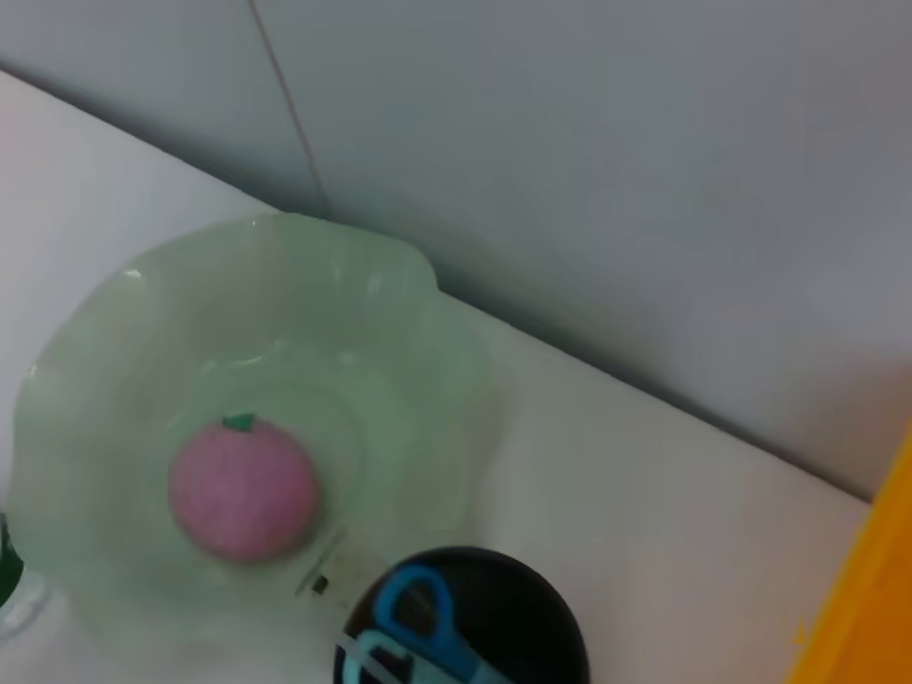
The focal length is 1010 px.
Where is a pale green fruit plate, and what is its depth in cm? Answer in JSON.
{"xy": [302, 322], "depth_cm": 50.9}
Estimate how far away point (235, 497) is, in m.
0.424
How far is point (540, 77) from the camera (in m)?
0.366
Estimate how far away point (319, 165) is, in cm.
52.9
